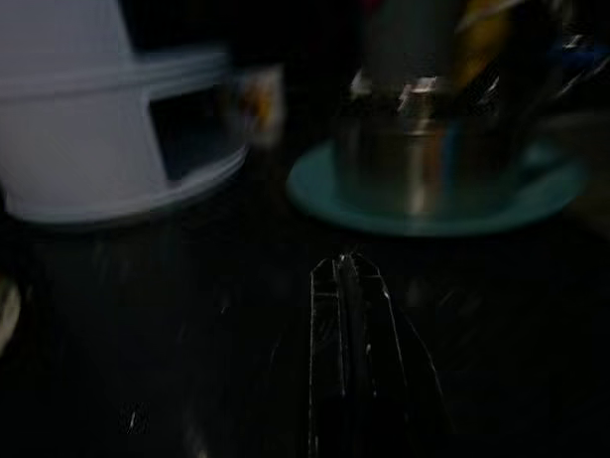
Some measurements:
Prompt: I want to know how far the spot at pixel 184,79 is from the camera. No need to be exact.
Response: Looks like 32 centimeters.

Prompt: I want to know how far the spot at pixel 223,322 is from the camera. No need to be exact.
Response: Looks like 21 centimeters.

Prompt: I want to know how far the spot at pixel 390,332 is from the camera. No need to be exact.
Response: Looks like 8 centimeters.

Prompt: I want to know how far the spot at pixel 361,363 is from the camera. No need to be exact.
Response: Looks like 7 centimeters.

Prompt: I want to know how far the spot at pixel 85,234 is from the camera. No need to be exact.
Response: Looks like 31 centimeters.

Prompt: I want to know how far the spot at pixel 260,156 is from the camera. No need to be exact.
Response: Looks like 46 centimeters.

